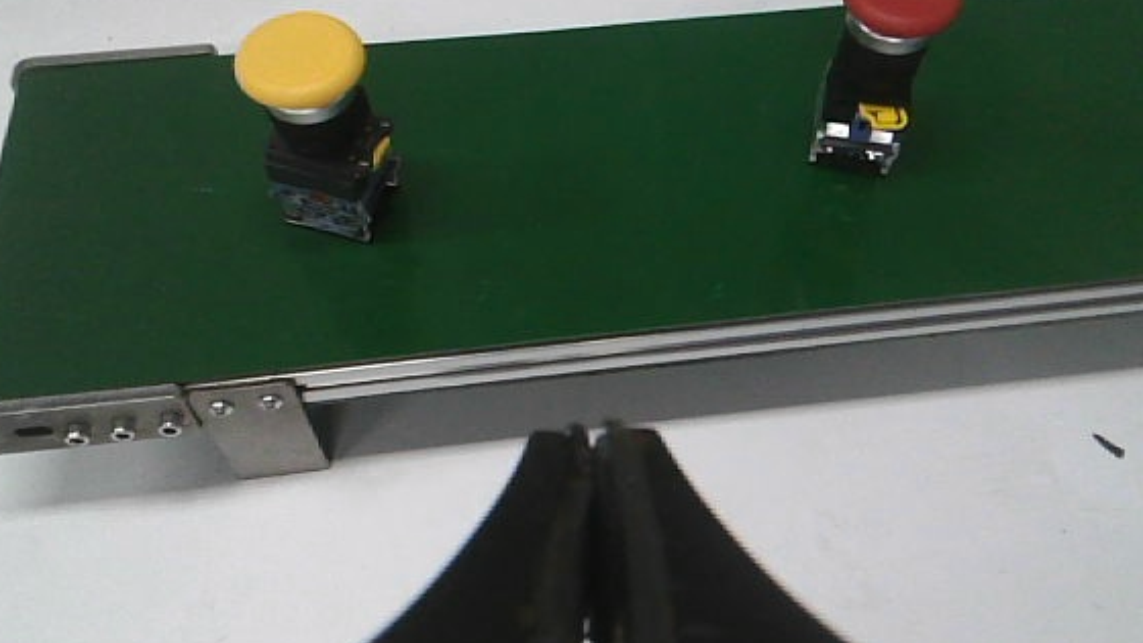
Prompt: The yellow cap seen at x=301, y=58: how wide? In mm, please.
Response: That'd be about 37 mm.

